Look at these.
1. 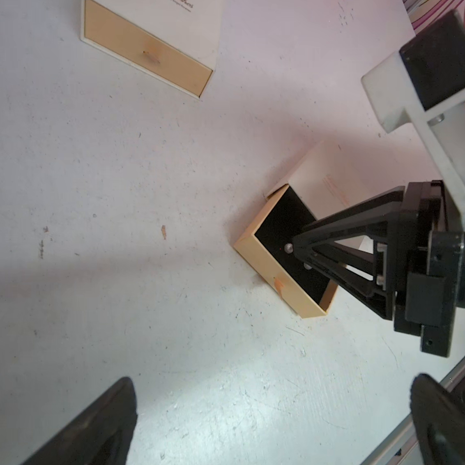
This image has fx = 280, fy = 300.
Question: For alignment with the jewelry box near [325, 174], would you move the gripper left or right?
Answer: right

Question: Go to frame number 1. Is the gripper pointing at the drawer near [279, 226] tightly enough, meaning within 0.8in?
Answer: yes

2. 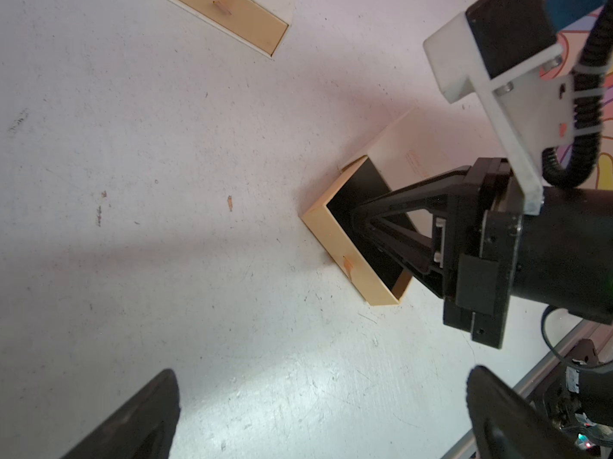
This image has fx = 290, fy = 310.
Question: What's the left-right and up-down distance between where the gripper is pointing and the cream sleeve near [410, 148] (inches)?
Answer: 3.1in to the right, 1.1in up

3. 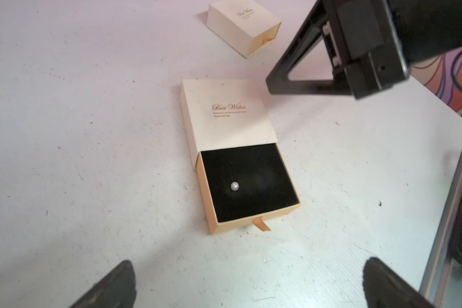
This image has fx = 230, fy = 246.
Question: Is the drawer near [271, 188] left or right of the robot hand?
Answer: right

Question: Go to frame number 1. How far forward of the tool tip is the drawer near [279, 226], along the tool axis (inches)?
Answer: 5.6in

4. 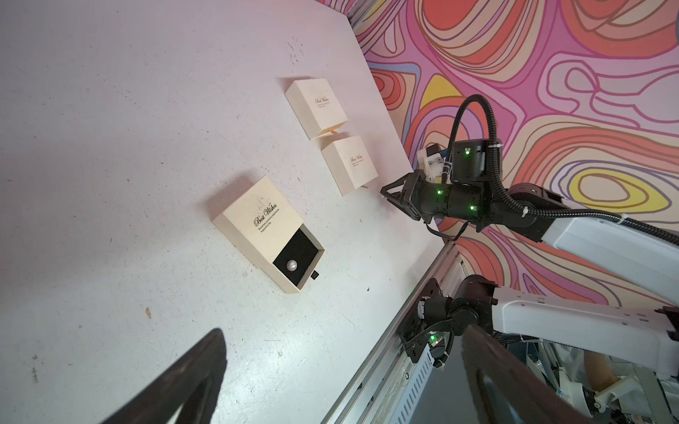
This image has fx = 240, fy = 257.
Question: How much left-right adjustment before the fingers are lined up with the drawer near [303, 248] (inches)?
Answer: 2.1in to the left

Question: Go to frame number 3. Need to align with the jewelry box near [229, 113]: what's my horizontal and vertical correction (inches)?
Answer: 0.7in to the left, 0.1in up

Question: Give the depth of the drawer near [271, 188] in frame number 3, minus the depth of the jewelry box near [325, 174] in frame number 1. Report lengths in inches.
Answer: -1.6in

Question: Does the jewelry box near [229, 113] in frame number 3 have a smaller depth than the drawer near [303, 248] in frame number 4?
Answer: yes

